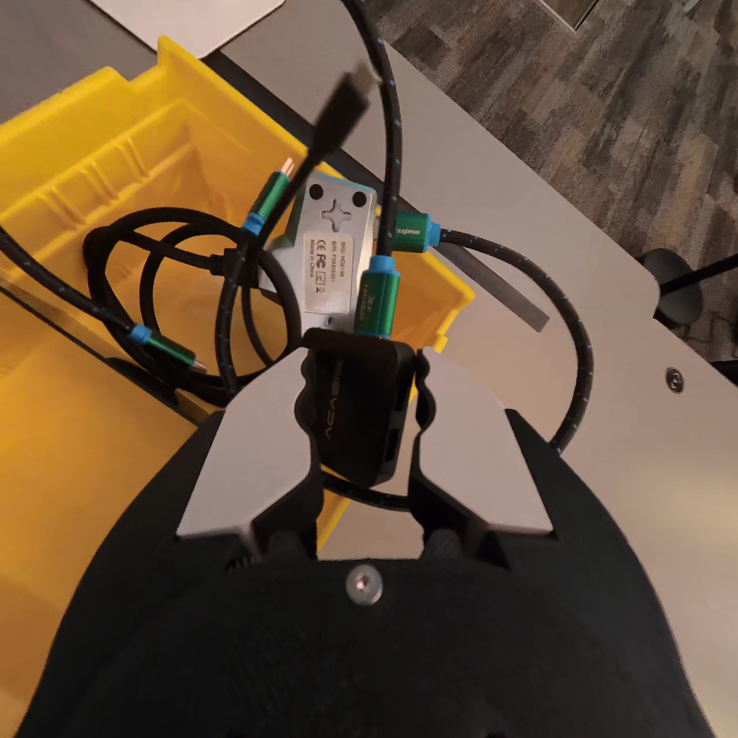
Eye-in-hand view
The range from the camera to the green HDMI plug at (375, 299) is 0.131 metres.
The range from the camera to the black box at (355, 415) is 0.130 metres.
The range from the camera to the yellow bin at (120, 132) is 0.165 metres.
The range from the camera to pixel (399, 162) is 0.127 metres.
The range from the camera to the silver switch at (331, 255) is 0.164 metres.
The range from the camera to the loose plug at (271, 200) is 0.148 metres.
